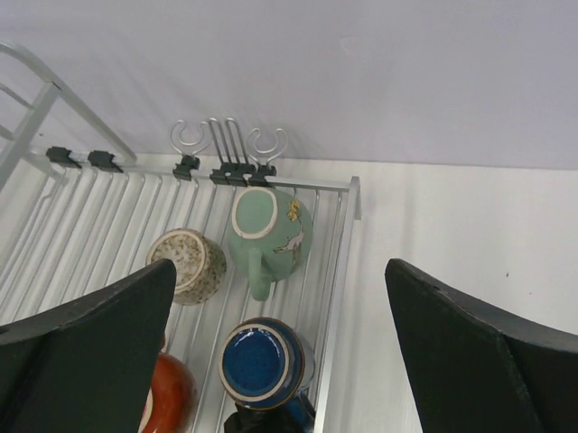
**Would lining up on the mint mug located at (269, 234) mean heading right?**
No

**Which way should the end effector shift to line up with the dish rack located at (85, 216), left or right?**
It's left for the dish rack located at (85, 216).

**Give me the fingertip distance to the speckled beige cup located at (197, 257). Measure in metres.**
Close to 0.199 metres.

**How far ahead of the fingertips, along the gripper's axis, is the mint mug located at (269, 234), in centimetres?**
About 10.5 centimetres along the axis.

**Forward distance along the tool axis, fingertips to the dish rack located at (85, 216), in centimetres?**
22.8 centimetres forward.

